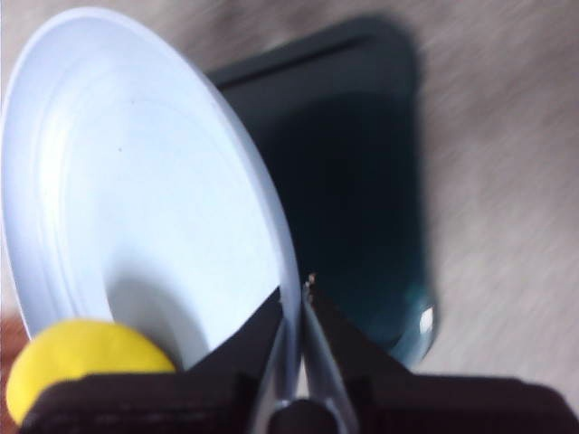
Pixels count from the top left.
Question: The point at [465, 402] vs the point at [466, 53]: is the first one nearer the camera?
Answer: Yes

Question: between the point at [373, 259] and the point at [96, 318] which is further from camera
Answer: point at [96, 318]

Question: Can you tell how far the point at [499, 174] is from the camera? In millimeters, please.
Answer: 166

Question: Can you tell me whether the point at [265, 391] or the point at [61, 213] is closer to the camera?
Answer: point at [265, 391]

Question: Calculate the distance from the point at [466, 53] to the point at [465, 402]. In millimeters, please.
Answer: 154

